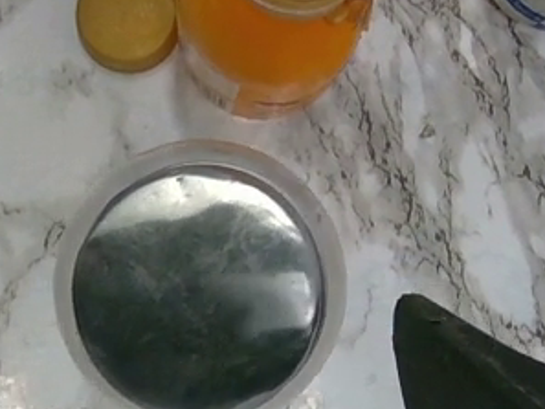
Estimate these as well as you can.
From the camera's viewpoint, does the gold cap at column 125, row 13 sit closer or farther than the silver-grey round lid?
(A) farther
(B) closer
Answer: A
Assuming the camera doesn't move, which way should the gold cap at column 125, row 13 be pushed sideways so it sits in the horizontal centre of the image?
(A) right
(B) left
Answer: A
Please say whether the silver-grey round lid is too wide for gripper fingers that open to 2 cm.
(A) No
(B) Yes
Answer: B
Toward the silver-grey round lid, does the gold cap at column 125, row 13 need to move up or down in the image?
(A) up
(B) down
Answer: B
